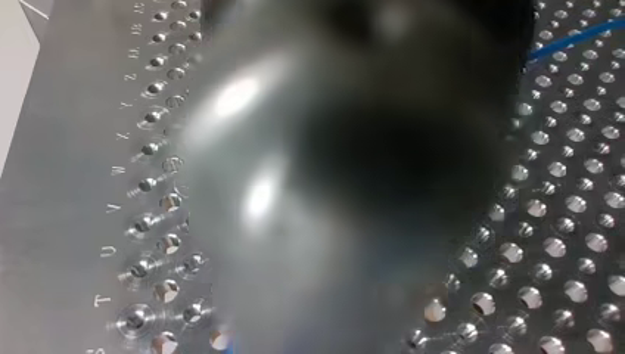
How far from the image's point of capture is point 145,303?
0.168 m

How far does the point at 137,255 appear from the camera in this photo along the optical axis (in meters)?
0.178

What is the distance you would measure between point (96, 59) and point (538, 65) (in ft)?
0.806

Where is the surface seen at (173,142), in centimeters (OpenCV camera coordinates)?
(-6.8, -2.3, 21.1)

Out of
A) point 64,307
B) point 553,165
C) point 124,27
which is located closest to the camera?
point 64,307

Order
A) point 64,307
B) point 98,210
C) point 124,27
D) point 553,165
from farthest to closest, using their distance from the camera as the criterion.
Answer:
point 124,27
point 553,165
point 98,210
point 64,307

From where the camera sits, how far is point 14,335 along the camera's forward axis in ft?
0.518

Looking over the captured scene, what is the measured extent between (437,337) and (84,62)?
219 mm

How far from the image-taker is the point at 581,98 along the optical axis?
246 millimetres

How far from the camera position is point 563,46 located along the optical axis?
0.887 ft

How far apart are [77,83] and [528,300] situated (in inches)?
9.18

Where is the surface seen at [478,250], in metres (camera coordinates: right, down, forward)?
(0.068, 0.025, 0.190)

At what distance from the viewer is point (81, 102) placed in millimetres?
221

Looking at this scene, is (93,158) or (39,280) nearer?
(39,280)

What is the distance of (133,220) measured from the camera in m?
0.187

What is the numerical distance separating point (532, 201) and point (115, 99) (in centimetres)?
20.6

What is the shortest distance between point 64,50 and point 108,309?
0.152 meters

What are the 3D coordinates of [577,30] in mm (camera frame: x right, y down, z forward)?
(162, -101, 281)

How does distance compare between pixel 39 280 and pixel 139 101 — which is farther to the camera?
pixel 139 101

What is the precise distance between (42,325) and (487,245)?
17.5 cm

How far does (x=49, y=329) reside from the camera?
0.526 feet

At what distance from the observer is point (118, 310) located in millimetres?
166

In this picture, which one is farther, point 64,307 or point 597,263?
point 597,263
